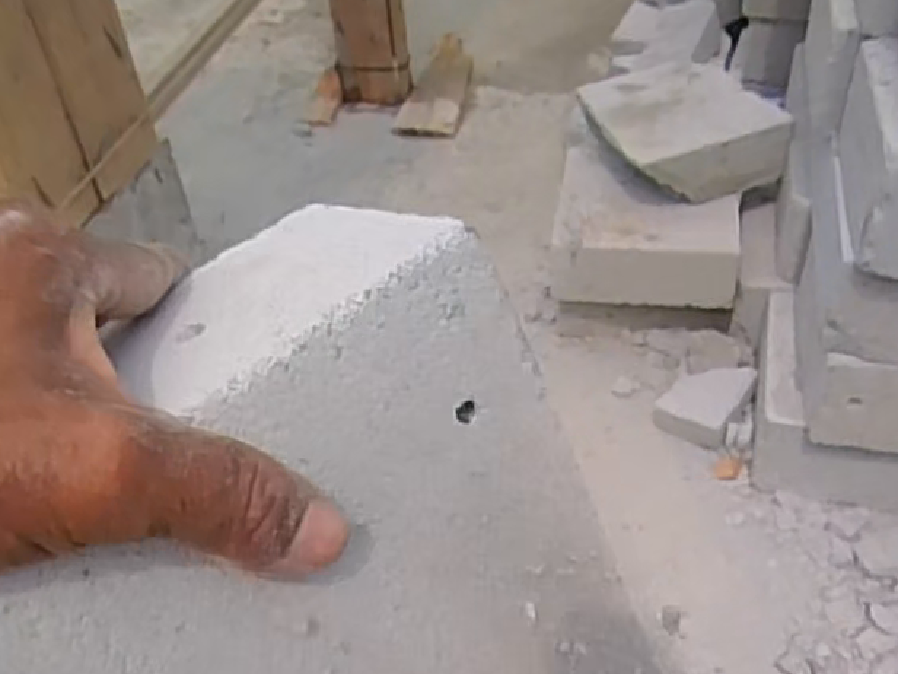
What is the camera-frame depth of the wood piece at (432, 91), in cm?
164.3
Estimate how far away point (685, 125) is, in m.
1.075
